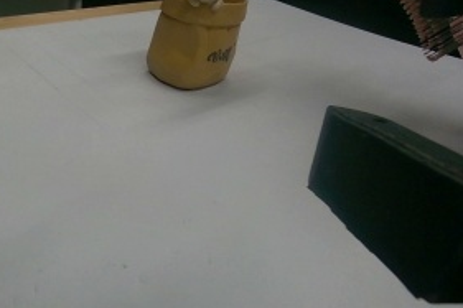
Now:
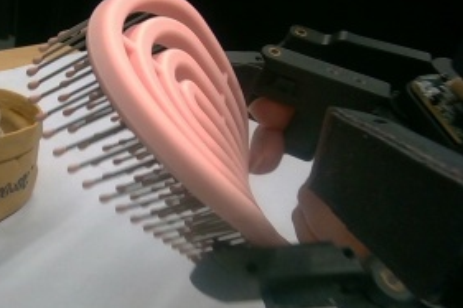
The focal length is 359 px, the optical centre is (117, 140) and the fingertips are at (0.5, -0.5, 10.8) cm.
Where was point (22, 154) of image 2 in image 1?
[232, 25]
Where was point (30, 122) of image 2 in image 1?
out of view
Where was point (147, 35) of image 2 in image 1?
out of view
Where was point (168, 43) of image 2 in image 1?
out of view
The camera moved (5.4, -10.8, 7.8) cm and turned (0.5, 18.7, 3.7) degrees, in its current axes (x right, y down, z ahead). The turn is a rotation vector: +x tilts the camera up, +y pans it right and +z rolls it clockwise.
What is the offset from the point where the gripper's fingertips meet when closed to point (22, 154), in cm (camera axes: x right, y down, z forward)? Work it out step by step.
Match in image 1: (232, 25)
Lens distortion: small
With the camera's turn undone = (232, 25) rotated by (-0.5, -18.7, -3.7) degrees = (104, 30)
Shift in y = 30 - 154 = -124 px
Pixels from centre = 30 - 140 = -110 px
Depth = (focal length · move down - pixels from centre · move ahead) / shift = (359 · (-10.8) - (-110) · 7.8) / (-124) = (-3877.2 - (-858)) / (-124) = -3019.2 / (-124) = 24.3 cm
Right of the camera = (x - centre x) · depth / focal length = (22 - 117) · 24.3 / 359 = -6.4 cm
Down from the camera = (y - centre y) · depth / focal length = (154 - 140) · 24.3 / 359 = 0.9 cm
From the fingertips = (right, down, depth) - fingertips = (-6.4, 0.9, 24.3) - (0.5, -0.5, 10.8) = (-6.9, 1.4, 13.5) cm
Would closing now pinch that exact spot? no
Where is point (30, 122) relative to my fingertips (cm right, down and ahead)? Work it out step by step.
Match in image 1: out of view, so can't triangulate
Depth by eye ≈ 27.0 cm
Right of the camera = (x - centre x) · depth / focal length = (30 - 117) · 27.0 / 359 = -6.5 cm
Down from the camera = (y - centre y) · depth / focal length = (122 - 140) · 27.0 / 359 = -1.4 cm
From the fingertips = (right, down, depth) - fingertips = (-6.5, -1.4, 27.0) - (0.5, -0.5, 10.8) = (-7.0, -0.9, 16.2) cm
Would closing now pinch that exact spot? no
